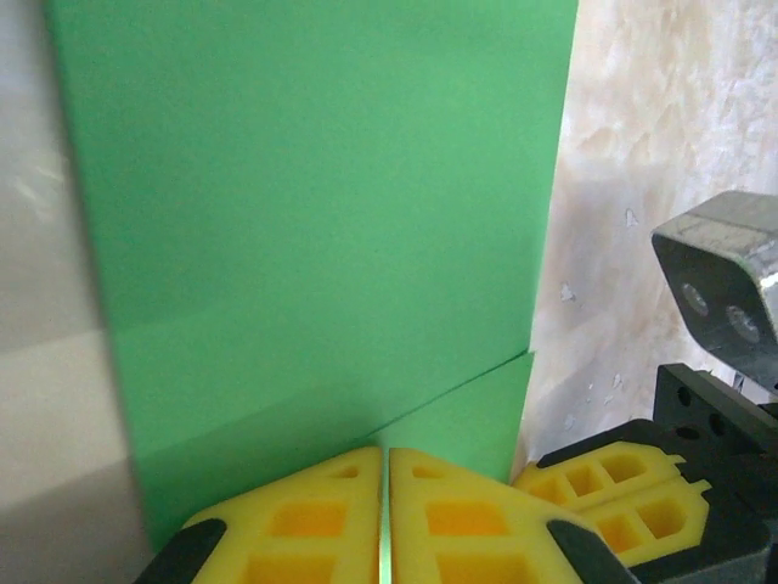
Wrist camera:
<question>Would a move to the left bring the gripper in line with the green sheet at [314, 177]? Yes or no?</question>
<answer>yes</answer>
<question>Would you say the end effector should go up or down, in its camera view, to point directly at the green sheet at [314, 177]?</question>
<answer>up</answer>
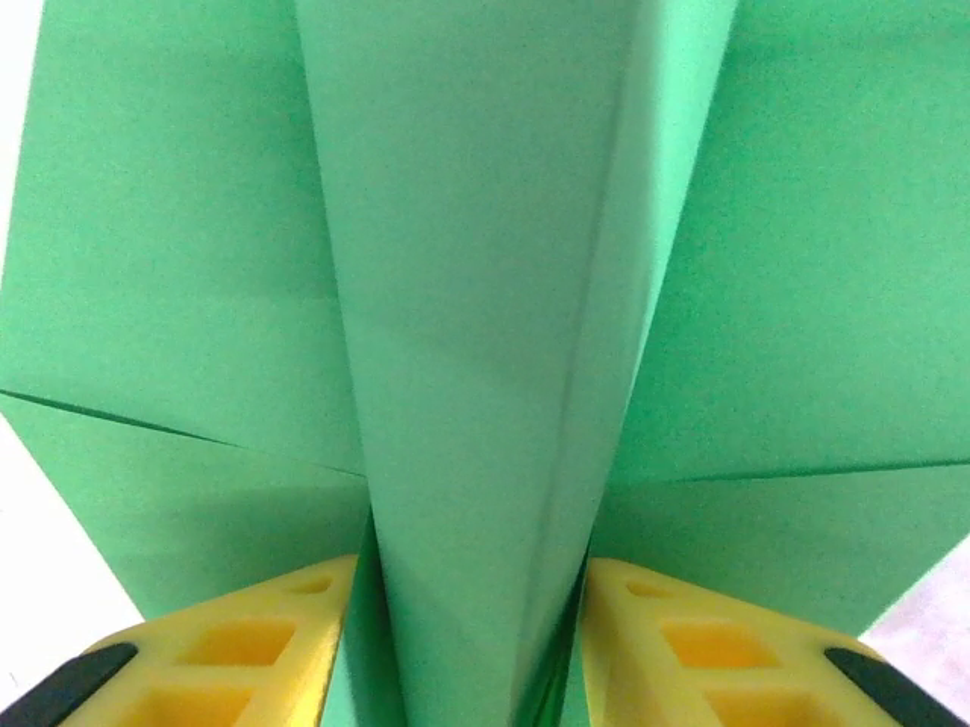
<question>Would a move to the left bring the gripper in line with the green paper at [193, 521]? Yes or no?</question>
<answer>yes</answer>
<question>Would you say the end effector should go up or down, in its camera view, to point directly at the green paper at [193, 521]?</question>
<answer>up</answer>
